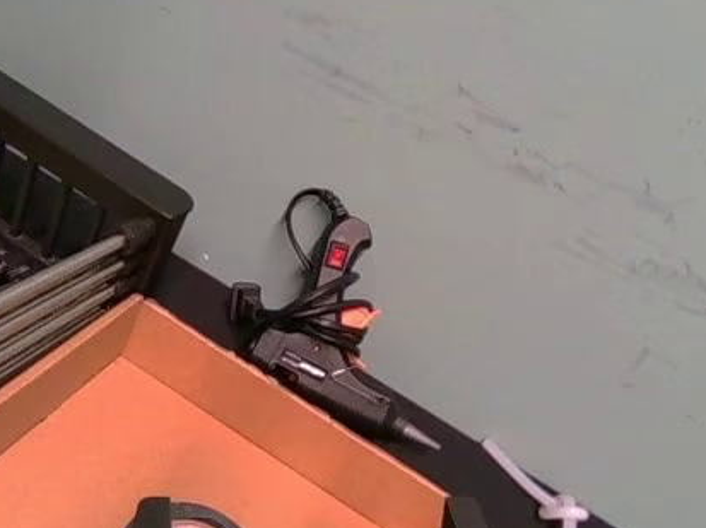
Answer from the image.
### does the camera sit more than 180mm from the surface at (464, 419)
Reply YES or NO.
YES.

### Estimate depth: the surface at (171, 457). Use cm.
30.9cm.

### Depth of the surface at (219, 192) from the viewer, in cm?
42.4cm.

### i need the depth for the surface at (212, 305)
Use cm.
42.4cm.

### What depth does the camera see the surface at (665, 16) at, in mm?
335mm.

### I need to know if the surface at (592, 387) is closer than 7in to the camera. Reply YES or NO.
NO.

